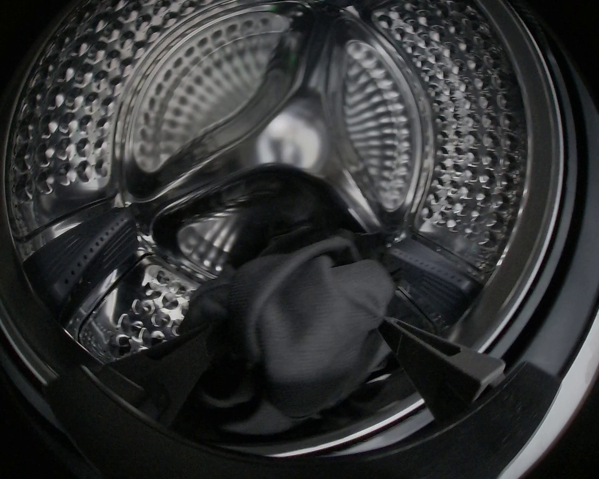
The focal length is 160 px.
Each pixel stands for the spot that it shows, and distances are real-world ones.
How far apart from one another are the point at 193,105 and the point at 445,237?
1.338ft

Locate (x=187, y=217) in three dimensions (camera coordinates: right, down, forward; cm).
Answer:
(-15.3, -3.0, 19.6)

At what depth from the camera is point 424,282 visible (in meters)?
0.18

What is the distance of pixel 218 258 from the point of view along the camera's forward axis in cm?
23.5

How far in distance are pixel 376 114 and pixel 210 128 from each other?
0.24m

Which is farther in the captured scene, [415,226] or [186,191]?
[415,226]

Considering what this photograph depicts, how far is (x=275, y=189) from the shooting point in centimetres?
18.5

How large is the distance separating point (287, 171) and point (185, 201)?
0.14 meters

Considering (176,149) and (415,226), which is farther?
(415,226)

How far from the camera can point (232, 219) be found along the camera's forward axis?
0.690ft

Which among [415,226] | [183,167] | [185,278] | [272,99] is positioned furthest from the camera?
[415,226]

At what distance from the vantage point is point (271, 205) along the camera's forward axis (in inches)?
7.98

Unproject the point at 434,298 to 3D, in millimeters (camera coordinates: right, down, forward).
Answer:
(174, 76, 162)

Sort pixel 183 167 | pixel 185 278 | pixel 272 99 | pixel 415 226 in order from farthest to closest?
pixel 415 226, pixel 185 278, pixel 183 167, pixel 272 99

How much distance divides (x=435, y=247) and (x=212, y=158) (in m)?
0.34

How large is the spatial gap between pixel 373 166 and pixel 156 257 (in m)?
0.36

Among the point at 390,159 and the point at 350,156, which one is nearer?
the point at 350,156

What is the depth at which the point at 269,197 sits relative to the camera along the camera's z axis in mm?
192

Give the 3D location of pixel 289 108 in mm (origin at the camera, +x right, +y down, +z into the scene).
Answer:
(-9, -137, 141)

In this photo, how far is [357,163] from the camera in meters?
0.20

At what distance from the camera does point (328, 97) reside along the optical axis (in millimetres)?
149

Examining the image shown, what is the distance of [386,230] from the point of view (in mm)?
271

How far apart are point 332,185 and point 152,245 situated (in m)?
0.27
